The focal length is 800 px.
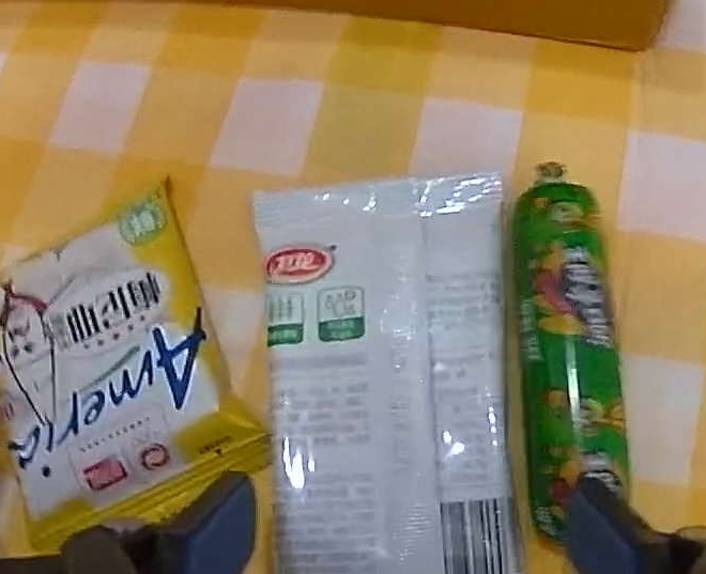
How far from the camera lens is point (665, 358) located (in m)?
0.182

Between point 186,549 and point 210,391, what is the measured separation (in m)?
0.084

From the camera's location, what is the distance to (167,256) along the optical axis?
0.645 ft

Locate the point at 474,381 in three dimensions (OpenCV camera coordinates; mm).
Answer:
(27, 21, 176)

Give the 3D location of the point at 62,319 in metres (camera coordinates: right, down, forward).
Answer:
(-0.073, 0.008, 0.194)

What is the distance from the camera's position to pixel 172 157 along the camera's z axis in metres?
0.218

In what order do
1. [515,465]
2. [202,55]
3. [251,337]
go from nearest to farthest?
[515,465]
[251,337]
[202,55]

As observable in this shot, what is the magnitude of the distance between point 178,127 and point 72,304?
2.36 inches

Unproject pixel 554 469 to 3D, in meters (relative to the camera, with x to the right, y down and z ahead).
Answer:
(0.041, 0.038, 0.159)

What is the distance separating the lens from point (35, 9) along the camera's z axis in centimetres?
24.6

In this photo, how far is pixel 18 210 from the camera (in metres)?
0.220

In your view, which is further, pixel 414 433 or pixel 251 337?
pixel 251 337

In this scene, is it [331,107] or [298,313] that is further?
[331,107]

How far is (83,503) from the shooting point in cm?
17.9

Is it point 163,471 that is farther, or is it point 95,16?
point 95,16

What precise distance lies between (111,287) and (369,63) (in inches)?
3.68

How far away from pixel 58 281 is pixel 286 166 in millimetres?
67

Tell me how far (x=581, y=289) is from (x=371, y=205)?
5.6 cm

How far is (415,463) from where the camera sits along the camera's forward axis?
171 millimetres

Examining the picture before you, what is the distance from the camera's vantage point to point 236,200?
211mm

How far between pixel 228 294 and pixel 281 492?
5.4 cm

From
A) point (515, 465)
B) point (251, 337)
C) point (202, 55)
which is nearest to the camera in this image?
point (515, 465)

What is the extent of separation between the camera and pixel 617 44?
210 millimetres
